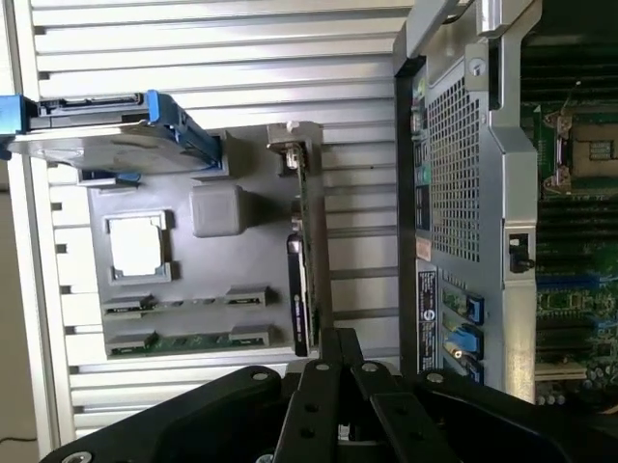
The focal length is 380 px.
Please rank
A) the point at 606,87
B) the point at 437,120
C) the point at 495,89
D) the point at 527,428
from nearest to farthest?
the point at 527,428
the point at 495,89
the point at 437,120
the point at 606,87

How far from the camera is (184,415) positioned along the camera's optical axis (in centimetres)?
8.5

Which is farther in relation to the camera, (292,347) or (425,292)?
(292,347)

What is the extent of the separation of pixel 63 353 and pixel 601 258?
0.52m

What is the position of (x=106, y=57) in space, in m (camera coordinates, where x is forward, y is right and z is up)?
(0.352, -0.189, 0.167)

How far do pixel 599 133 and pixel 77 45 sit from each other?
1.582 feet

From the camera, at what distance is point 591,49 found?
32.9 centimetres

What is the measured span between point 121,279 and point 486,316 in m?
0.30

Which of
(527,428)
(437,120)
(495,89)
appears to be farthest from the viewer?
(437,120)

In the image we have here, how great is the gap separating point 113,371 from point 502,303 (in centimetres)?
35.3

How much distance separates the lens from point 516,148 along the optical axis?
0.19 m

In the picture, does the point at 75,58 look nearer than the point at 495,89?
No

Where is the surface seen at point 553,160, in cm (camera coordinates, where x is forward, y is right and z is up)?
(33.7, 22.0, 6.8)

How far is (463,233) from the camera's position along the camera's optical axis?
0.792 feet

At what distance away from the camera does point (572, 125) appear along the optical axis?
334 mm

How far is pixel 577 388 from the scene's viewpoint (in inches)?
13.64

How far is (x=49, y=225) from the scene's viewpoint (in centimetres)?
35.8

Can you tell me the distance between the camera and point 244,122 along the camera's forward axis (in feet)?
1.16

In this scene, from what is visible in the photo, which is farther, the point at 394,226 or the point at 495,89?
the point at 394,226

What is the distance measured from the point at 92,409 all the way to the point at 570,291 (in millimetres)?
471

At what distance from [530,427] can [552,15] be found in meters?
0.32

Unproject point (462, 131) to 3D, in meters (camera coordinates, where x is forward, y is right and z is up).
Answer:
(0.235, 0.096, 0.065)

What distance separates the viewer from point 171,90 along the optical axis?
355 mm
